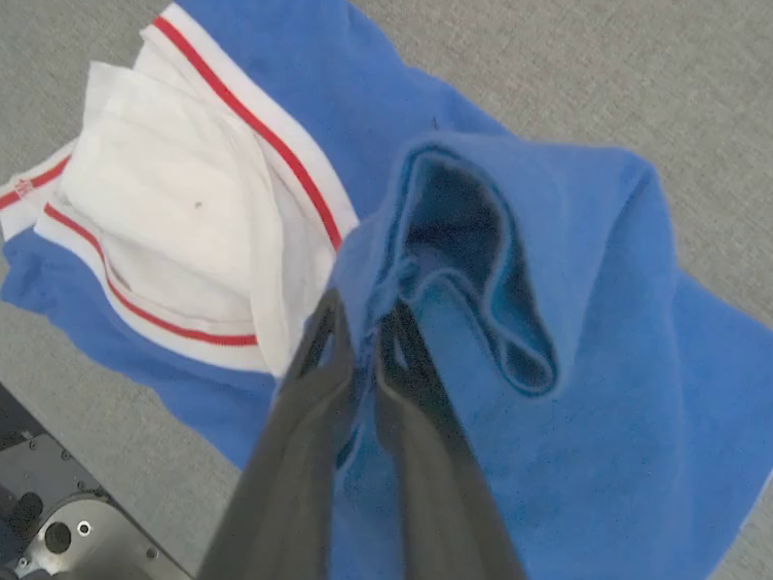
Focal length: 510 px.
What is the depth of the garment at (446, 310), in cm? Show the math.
True span ≈ 27.0 cm
Edges: (102, 64), (741, 522)
Apparent span = √((741 − 102)² + (522 − 64)²) = 786 px
Distance = focal length × true span ÷ apparent span = 510 × 27.0 ÷ 786 = 17.5 cm
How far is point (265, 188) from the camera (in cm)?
17.4
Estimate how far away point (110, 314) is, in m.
0.205
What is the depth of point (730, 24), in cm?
18.8
